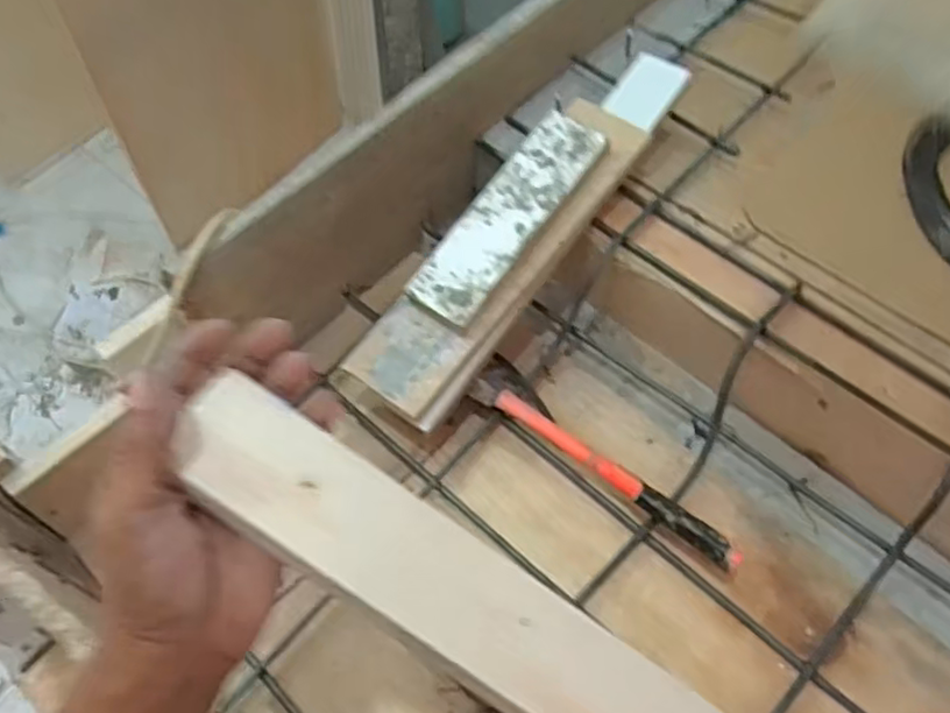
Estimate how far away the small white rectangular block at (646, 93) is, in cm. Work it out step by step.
Endpoints: (669, 61), (624, 121)
True size ≈ 6.9 cm
Apparent size = √((669 − 624)² + (121 − 61)²) = 75 px
Focal length ≈ 740 px
Depth = focal length × true size ÷ apparent size = 740 × 6.9 ÷ 75 = 68.1 cm
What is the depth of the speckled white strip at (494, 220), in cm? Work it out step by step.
Endpoints: (579, 124), (431, 313)
True size ≈ 20.2 cm
Apparent size = √((579 − 431)² + (313 − 124)²) = 240 px
Depth = focal length × true size ÷ apparent size = 740 × 20.2 ÷ 240 = 62.3 cm
